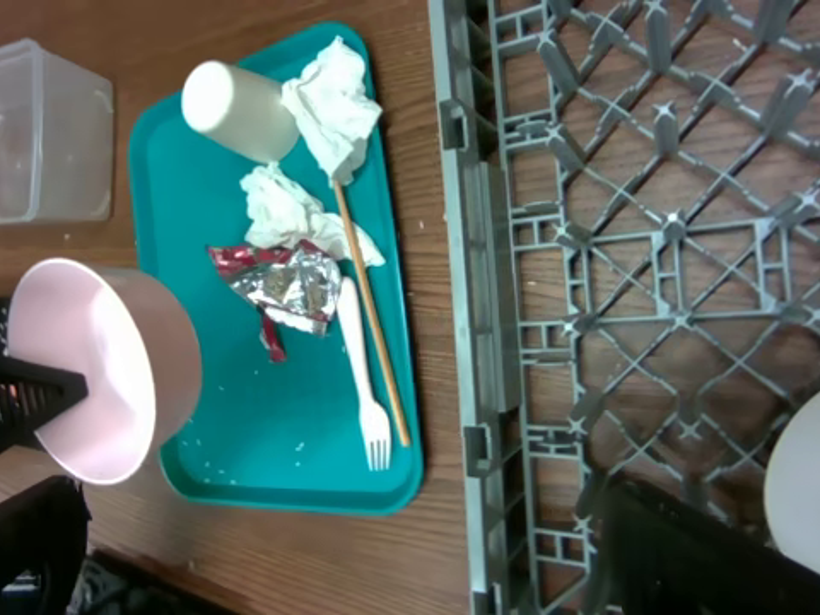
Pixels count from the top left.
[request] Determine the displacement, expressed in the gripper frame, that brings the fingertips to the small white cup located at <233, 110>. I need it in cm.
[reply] Left by 9.0 centimeters, up by 3.0 centimeters, forward by 38.8 centimeters
